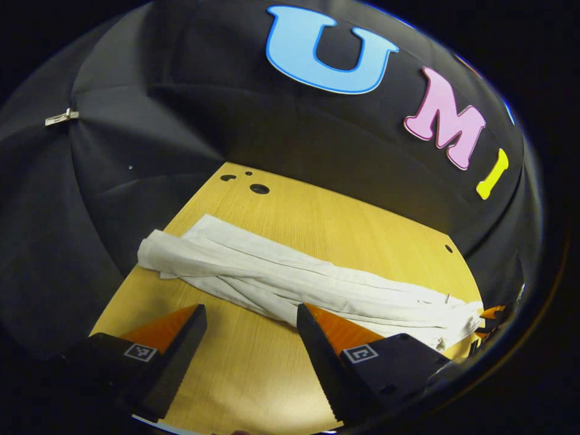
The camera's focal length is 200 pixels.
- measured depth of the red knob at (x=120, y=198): not in view
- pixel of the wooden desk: (x=350, y=229)
